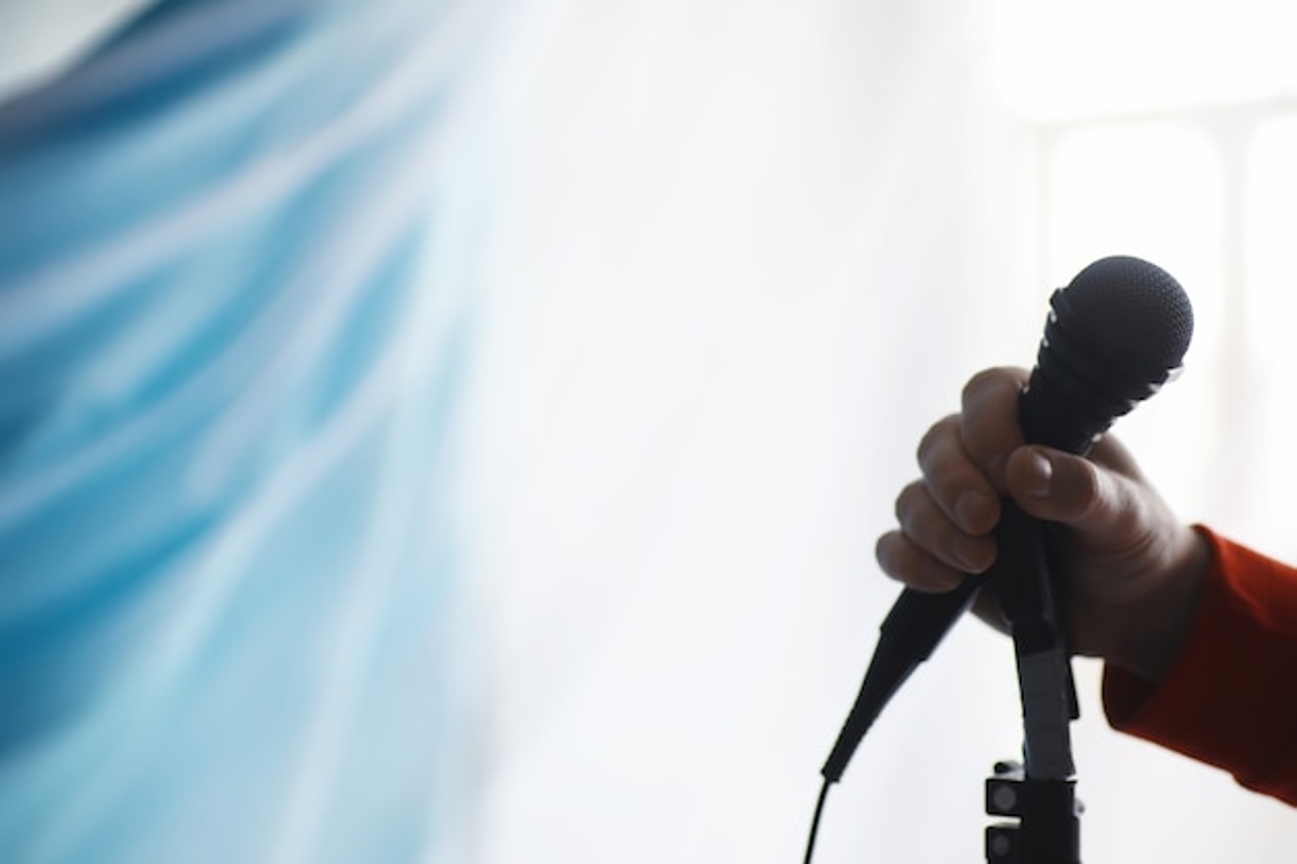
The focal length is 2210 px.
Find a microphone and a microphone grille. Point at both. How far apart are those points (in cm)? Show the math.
Microphone: pixel (1053, 413), depth ≈ 85.0 cm
Microphone grille: pixel (1130, 315), depth ≈ 82.2 cm
Difference in the image plane ≈ 4.3 cm
Depth difference = 85.0 - 82.2 = 2.8 cm
Distance = √(difference in the image plane² + depth difference²) = √(4.3² + 2.8²) = 5.1 cm
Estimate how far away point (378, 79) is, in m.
1.130
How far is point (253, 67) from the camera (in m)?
1.069
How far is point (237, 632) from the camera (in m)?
1.060
